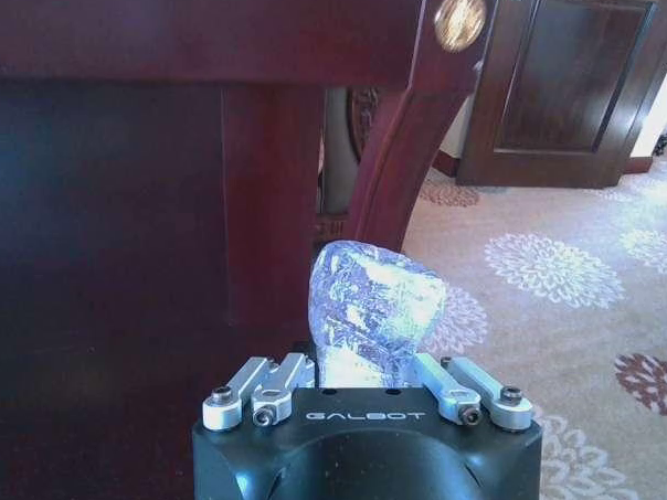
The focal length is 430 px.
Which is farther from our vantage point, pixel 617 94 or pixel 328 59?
pixel 617 94

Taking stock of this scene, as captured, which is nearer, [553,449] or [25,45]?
[25,45]

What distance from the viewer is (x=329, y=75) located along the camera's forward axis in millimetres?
338

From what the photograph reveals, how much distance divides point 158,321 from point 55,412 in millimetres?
231

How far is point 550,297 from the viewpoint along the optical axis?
1287 mm

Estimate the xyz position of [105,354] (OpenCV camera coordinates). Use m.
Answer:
(-0.442, 0.204, 0.829)

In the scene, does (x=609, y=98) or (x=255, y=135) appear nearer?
(x=255, y=135)

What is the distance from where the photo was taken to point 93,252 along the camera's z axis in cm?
76.6

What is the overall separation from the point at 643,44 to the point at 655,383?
1509 mm

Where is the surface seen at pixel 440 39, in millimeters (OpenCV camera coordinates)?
(86, -170, 346)

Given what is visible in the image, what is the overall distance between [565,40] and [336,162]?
1.253 metres

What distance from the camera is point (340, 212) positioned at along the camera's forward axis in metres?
1.260

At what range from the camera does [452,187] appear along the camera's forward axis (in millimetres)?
1978

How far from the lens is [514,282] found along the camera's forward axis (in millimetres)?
1340

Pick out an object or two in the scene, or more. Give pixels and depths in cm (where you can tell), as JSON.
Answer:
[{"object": "curved table leg", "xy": [395, 149], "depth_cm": 42.1}, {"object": "clear plastic bottle", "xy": [370, 312]}]

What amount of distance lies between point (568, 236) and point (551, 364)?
30.68 inches

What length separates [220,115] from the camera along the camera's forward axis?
727 mm

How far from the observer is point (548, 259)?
4.846ft
